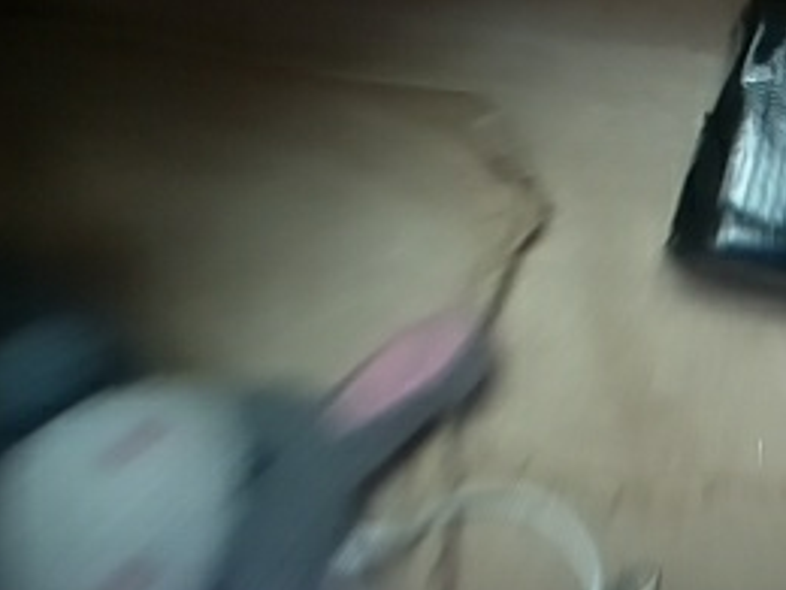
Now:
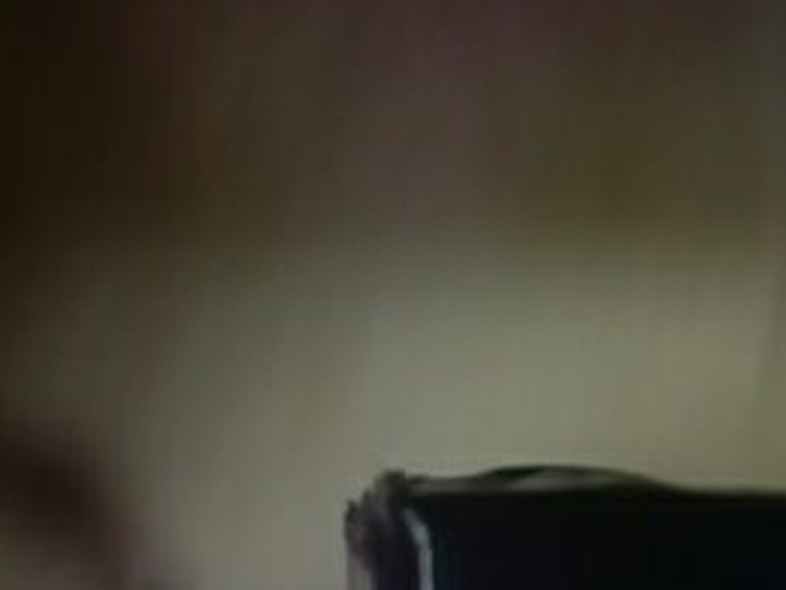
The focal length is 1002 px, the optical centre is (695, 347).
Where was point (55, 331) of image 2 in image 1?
[485, 50]
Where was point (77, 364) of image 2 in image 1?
[497, 70]
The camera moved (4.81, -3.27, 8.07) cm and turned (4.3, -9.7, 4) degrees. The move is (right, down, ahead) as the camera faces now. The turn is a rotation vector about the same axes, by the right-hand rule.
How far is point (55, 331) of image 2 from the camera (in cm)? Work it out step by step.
In image 1: (485, 50)
Lens distortion: too large to triangulate
Depth ≈ 8.6 cm
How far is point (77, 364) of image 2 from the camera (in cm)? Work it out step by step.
In image 1: (497, 70)
Lens distortion: too large to triangulate
Depth ≈ 8.6 cm
